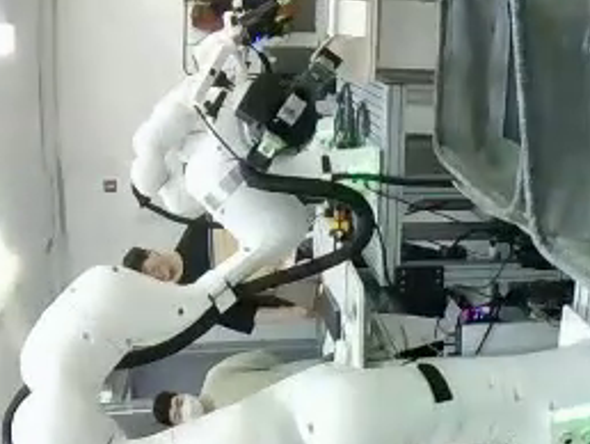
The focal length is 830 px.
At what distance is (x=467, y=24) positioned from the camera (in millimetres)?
931

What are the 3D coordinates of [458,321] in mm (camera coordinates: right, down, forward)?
(530, 324, 2635)

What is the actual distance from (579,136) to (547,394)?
414mm

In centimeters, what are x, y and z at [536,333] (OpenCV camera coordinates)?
(75.2, 34.6, 248.6)

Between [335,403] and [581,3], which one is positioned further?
[335,403]

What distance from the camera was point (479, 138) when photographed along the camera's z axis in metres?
0.961

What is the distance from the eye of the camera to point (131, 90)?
16.928ft

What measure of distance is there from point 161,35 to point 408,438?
4557 millimetres

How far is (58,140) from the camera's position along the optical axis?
5129 mm

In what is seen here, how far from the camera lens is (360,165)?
239.2 cm

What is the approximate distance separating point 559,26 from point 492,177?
11.44 inches

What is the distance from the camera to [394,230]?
7.631ft

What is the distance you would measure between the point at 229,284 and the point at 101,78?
4367mm

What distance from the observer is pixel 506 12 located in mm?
915

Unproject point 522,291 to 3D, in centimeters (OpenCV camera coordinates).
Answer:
(73.3, 22.3, 258.8)

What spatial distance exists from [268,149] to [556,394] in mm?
445

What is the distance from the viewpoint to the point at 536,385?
937 millimetres

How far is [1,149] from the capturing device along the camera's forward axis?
4.493 m
